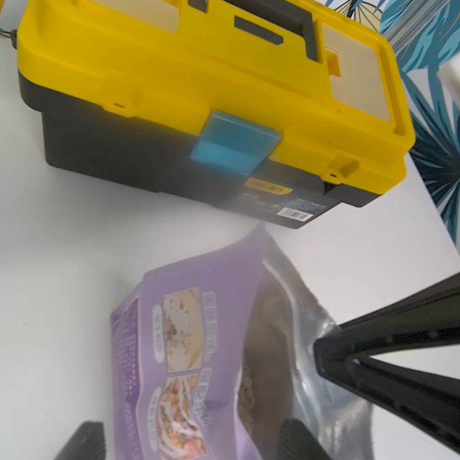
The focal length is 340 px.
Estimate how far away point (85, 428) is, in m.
0.09
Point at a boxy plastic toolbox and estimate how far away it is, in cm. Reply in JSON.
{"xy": [205, 88], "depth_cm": 26.3}
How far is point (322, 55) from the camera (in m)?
0.32
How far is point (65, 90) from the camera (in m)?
0.26
